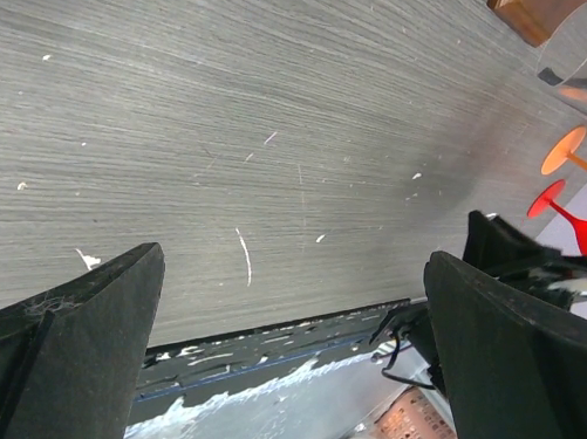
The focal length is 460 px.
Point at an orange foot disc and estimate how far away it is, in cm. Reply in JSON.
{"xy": [571, 142], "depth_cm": 58.1}
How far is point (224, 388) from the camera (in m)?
0.479
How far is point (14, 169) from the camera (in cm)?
20.5
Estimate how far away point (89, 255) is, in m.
0.263
